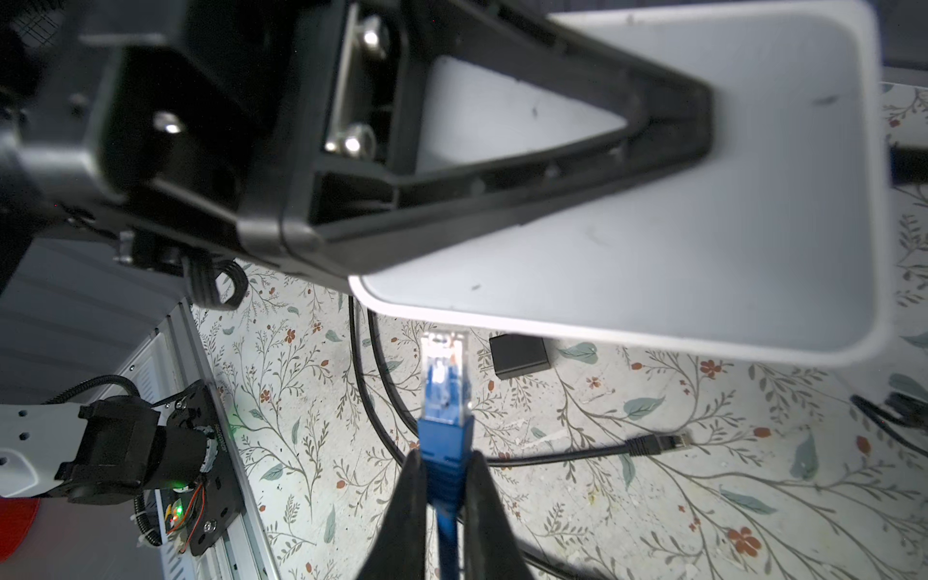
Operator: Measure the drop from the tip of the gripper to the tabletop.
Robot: 0.221 m.
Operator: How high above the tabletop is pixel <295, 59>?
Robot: 0.298 m.
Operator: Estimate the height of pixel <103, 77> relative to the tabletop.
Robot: 0.312 m.
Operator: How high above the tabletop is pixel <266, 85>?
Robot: 0.299 m.
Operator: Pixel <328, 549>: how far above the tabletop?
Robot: 0.000 m.
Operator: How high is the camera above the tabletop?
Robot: 0.319 m.
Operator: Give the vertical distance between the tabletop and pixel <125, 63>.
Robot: 0.312 m.
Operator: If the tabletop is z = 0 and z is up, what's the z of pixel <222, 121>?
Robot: 0.300 m.
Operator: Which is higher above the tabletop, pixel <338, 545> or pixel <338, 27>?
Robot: Pixel <338, 27>.
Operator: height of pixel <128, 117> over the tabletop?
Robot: 0.309 m.
